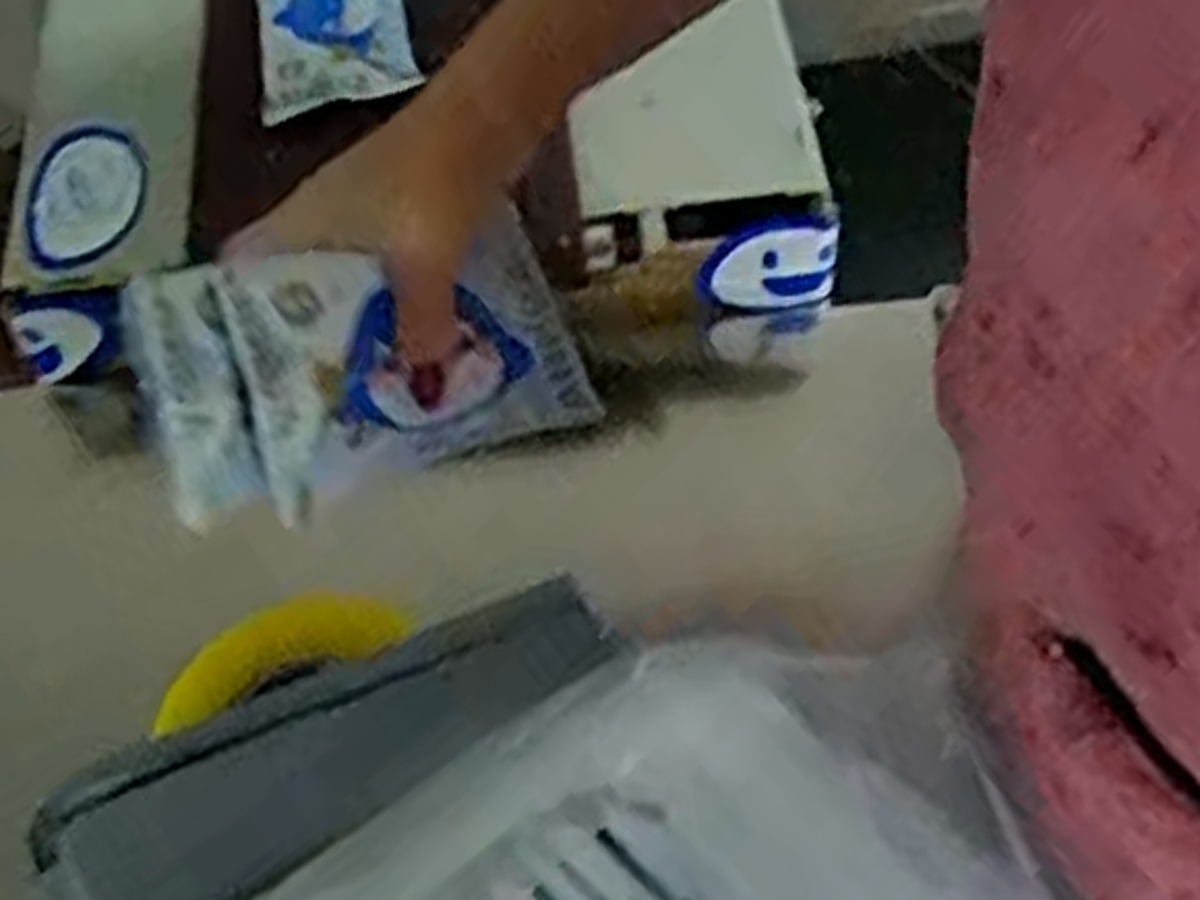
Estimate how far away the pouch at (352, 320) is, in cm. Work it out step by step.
Opposite edges: (247, 393), (560, 308)
Physical size ≈ 11.2 cm
Size in pixels = √((560 − 247)² + (393 − 308)²) = 324 px
Focal length ≈ 1500 px
Depth = focal length × physical size ÷ size in pixels = 1500 × 11.2 ÷ 324 = 51.9 cm
